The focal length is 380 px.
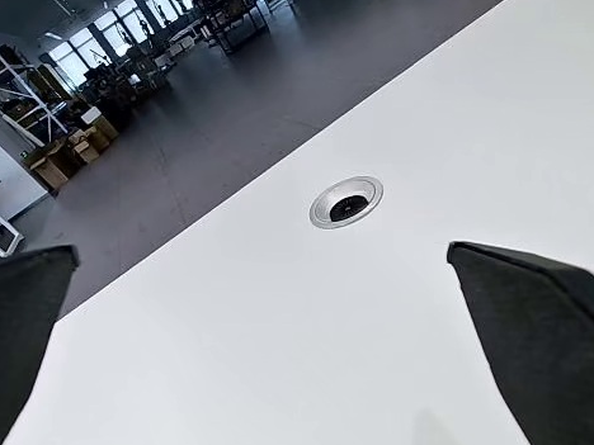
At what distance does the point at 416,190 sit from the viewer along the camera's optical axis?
0.288 meters

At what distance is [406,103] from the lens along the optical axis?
1.301 feet

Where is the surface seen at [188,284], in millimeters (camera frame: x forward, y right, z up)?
(345, -99, -57)

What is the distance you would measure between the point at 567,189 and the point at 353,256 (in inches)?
5.14

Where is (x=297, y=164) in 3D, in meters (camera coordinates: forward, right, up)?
(0.419, 0.000, 0.063)

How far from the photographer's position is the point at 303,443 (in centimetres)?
18.6

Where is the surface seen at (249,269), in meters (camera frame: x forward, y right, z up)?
(0.318, -0.040, -0.039)

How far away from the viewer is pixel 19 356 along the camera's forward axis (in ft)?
0.241

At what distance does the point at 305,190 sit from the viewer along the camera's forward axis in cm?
36.9

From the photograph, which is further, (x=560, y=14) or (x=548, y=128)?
(x=560, y=14)

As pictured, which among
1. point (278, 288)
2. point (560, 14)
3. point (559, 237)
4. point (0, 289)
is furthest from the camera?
point (560, 14)

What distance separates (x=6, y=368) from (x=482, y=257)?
97 mm

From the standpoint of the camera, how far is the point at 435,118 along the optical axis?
349mm

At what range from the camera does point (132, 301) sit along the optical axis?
370mm

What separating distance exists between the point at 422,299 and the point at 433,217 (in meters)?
0.068

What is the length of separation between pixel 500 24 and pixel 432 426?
1.401 ft

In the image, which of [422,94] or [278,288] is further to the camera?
[422,94]

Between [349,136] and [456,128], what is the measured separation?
0.112m

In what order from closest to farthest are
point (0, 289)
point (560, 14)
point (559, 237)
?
point (0, 289) < point (559, 237) < point (560, 14)

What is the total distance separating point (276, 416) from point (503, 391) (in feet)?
0.509

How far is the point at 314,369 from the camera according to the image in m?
0.215

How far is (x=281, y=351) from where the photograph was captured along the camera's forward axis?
236 mm
